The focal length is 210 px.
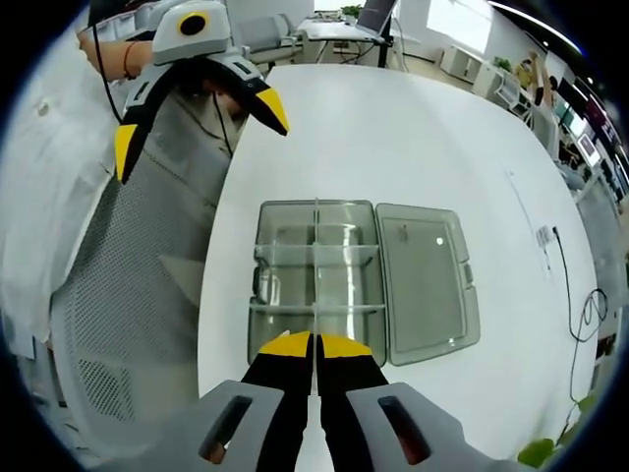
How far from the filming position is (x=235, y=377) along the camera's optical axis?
17.7 cm

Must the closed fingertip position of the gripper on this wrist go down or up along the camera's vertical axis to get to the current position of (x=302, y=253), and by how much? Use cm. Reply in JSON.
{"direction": "up", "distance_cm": 4.9}

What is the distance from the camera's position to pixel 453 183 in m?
0.283

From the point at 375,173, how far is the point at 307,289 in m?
0.193

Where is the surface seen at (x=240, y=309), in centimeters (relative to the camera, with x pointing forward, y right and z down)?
(21.0, -8.3, 7.6)

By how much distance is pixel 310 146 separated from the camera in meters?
0.314

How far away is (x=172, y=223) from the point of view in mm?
224

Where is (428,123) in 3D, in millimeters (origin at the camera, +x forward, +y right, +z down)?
(356, 248, -258)

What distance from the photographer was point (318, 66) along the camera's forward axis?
0.503m

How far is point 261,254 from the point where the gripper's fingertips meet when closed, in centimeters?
9.9

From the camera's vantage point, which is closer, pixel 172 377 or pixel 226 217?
pixel 172 377

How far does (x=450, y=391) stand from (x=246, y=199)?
367 millimetres

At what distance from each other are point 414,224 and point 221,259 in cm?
23.2

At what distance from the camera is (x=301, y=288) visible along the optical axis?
0.716 feet

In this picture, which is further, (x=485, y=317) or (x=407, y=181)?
(x=407, y=181)

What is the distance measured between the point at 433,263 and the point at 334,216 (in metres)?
0.124

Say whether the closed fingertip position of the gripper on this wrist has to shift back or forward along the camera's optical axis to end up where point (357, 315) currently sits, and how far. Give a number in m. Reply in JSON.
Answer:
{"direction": "forward", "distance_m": 0.079}

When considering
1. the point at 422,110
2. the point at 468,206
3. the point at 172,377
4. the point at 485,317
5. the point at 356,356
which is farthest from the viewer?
the point at 422,110

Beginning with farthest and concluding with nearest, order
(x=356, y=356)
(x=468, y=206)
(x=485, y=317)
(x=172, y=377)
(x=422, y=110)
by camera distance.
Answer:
(x=422, y=110) > (x=468, y=206) > (x=485, y=317) > (x=172, y=377) > (x=356, y=356)

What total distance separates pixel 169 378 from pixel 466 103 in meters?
0.955

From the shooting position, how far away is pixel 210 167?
283mm

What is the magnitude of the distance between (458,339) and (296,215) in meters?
0.228

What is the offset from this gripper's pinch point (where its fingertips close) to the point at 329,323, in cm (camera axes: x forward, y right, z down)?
(7.7, 1.1, 2.3)

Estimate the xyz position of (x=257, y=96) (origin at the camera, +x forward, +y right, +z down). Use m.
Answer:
(0.146, -0.051, -0.126)

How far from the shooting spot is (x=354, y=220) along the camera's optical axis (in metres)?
0.236

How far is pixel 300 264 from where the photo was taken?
0.229 metres

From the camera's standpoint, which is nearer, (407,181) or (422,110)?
(407,181)
